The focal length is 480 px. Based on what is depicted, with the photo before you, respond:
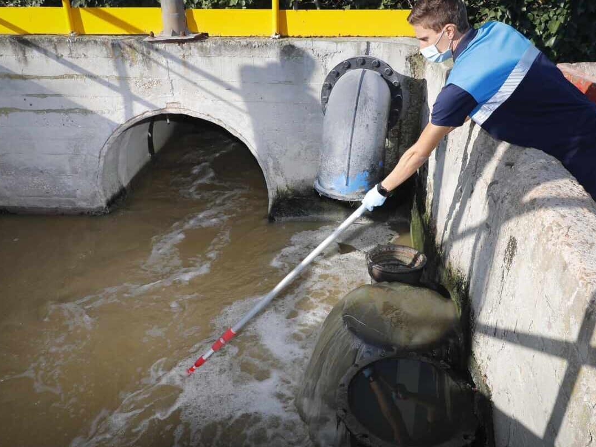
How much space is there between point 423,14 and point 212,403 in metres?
3.08

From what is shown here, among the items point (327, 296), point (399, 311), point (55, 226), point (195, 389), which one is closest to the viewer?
point (399, 311)

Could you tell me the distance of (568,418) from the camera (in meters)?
1.71

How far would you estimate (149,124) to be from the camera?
776 cm

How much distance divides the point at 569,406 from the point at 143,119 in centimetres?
563

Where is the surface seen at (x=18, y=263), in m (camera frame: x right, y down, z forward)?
(-3.10, 0.44, 5.50)

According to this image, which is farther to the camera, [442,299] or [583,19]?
[583,19]

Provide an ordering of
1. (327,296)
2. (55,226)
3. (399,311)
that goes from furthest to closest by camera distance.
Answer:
(55,226)
(327,296)
(399,311)

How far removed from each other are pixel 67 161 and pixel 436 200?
14.8ft

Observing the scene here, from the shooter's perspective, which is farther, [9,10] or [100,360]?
[9,10]

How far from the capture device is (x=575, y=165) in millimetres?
2834

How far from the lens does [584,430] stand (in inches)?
62.4

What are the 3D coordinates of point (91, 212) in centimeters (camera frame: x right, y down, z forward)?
(-268, -14, 639)

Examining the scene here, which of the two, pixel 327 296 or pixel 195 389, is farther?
pixel 327 296

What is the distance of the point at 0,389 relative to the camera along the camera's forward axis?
12.9 ft

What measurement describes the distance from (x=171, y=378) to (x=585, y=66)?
17.4ft

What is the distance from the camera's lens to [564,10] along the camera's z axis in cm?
641

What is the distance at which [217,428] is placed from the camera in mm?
3488

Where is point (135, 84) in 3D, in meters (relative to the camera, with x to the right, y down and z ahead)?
(-1.88, -1.61, 5.66)

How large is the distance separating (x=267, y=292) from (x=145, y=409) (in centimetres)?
162

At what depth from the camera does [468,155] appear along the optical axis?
11.3ft

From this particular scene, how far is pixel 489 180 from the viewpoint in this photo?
115 inches

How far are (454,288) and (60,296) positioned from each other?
380 cm
